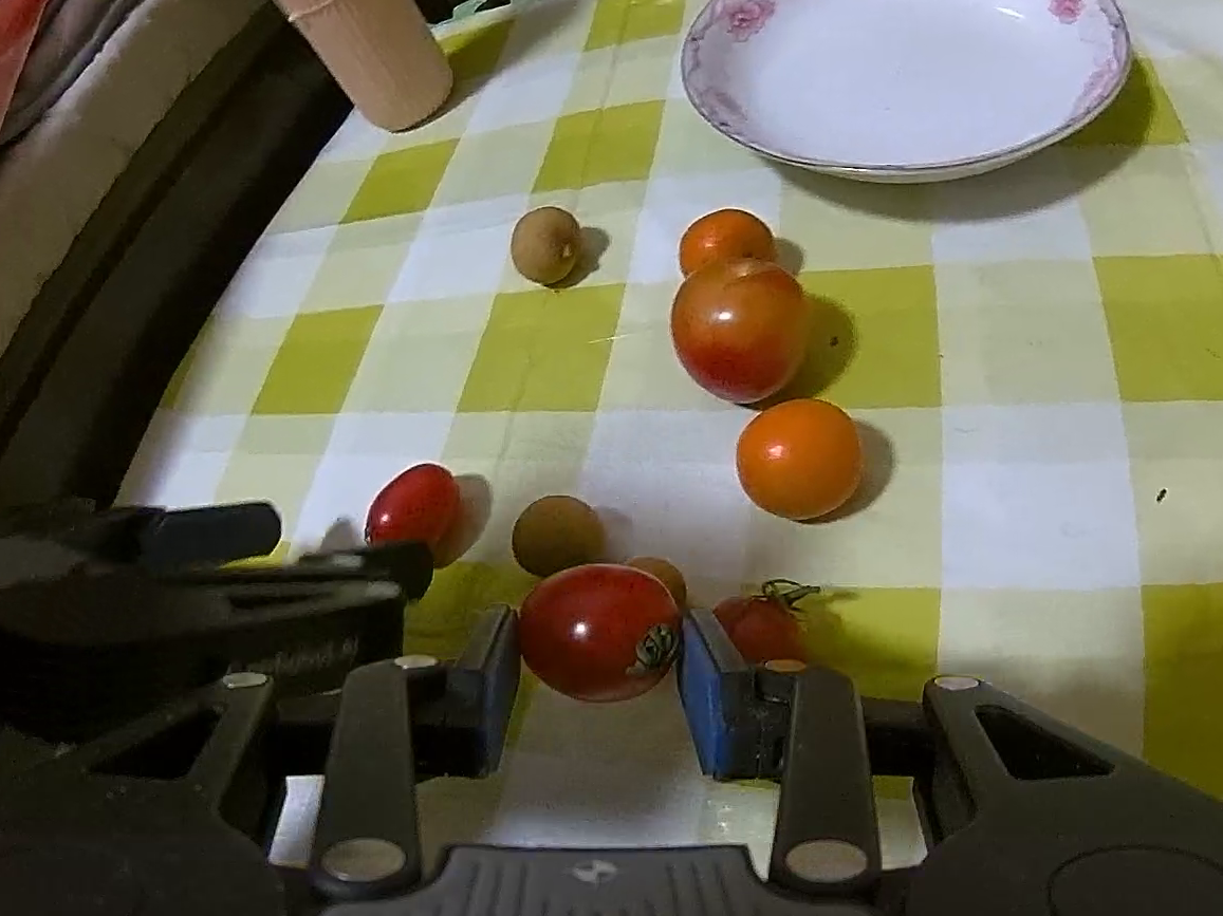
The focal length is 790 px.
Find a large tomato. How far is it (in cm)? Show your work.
Position in the image: (742, 314)
Opposite edges: (738, 259), (738, 403)
Span in the image = 403 - 259 = 144 px
Physical span ≈ 4.2 cm
Distance from the camera = focal length * physical span / span in the image = 790 * 4.2 / 144 = 23.0 cm
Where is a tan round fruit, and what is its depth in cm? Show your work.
Position in the image: (560, 533)
Opposite edges: (512, 546), (600, 520)
Span in the image = sqrt((600 - 512)^2 + (546 - 520)^2) = 92 px
Physical span ≈ 2.7 cm
Distance from the camera = focal length * physical span / span in the image = 790 * 2.7 / 92 = 23.2 cm
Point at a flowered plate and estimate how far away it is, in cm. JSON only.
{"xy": [894, 56], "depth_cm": 28.9}
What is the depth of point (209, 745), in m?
0.07
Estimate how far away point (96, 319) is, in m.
0.34
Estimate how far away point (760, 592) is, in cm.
21.1
